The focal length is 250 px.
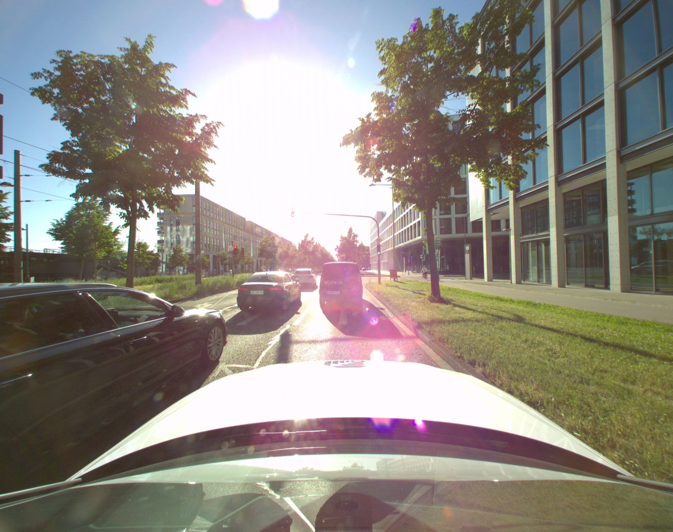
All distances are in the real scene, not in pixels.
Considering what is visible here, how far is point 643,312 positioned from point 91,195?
18.6 m

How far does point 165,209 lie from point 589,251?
25710 mm

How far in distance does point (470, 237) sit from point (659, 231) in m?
32.6

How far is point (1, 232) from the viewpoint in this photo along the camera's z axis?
21.9 m

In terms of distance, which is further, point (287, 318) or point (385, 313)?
point (385, 313)

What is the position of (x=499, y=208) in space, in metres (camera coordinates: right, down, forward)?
(14.73, -5.13, 23.46)

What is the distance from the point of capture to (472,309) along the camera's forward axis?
8.13 meters

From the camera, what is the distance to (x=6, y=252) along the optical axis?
77.3 ft

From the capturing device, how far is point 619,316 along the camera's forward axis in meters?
7.53

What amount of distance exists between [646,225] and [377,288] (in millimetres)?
14841

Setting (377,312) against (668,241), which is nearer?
(377,312)

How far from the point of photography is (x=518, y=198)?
2084 cm

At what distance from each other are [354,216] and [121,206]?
14245 millimetres

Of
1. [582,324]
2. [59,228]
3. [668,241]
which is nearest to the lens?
[582,324]

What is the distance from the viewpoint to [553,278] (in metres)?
17.3

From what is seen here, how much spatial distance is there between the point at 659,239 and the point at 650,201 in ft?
6.57

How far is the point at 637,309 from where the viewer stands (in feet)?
28.1

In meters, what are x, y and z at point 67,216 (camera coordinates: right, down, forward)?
(-32.73, -5.65, 30.08)

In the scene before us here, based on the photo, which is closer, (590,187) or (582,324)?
(582,324)

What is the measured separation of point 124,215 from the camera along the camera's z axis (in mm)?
10549

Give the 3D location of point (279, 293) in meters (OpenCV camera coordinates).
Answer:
(-2.06, 0.94, 8.42)

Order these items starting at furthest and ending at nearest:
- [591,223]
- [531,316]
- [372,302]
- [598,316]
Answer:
1. [591,223]
2. [372,302]
3. [598,316]
4. [531,316]

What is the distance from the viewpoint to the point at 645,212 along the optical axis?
1403cm
